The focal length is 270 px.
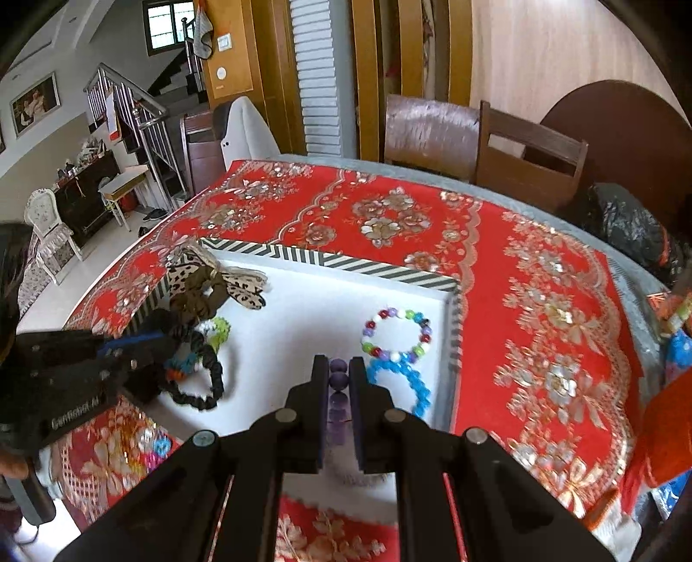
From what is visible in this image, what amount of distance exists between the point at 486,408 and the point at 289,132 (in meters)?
1.251

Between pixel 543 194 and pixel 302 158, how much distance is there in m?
0.749

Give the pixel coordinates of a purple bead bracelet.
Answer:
(339,375)

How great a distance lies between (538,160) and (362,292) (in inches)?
36.84

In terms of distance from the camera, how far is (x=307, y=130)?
1032 mm

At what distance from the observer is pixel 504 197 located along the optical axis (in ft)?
1.454

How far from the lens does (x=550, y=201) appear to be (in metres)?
0.602

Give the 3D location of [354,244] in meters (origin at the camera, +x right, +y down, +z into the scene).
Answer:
(0.027, -0.069, 0.350)

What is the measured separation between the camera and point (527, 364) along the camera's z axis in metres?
0.213

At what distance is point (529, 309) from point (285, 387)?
289 mm

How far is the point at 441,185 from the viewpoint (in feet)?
1.536

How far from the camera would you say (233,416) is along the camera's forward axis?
205 millimetres

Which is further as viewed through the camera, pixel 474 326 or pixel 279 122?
pixel 279 122

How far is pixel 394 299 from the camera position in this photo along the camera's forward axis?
0.910 ft

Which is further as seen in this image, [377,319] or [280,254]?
[280,254]

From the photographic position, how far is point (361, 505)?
15.1 centimetres

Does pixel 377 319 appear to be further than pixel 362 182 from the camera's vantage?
No

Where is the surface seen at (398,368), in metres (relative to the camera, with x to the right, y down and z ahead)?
(0.056, 0.064, 0.223)
